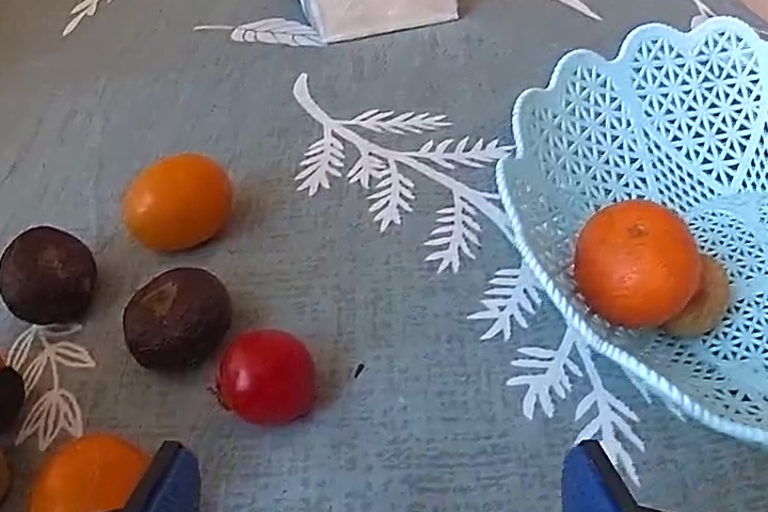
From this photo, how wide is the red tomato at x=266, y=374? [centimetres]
About 2.9cm across.
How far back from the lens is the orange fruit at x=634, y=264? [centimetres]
I'd say 17.2cm.
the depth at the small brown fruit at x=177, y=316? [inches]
8.0in.
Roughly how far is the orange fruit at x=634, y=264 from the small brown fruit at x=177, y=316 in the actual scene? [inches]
Roughly 5.5in in a straight line.
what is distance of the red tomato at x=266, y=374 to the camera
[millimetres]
Somewhere near 187mm.
